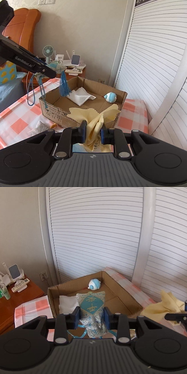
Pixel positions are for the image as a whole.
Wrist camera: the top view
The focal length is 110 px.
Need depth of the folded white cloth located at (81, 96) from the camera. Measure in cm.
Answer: 43.6 centimetres
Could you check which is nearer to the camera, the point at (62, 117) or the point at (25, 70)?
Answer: The point at (62, 117)
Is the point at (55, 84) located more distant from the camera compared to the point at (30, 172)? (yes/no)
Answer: Yes
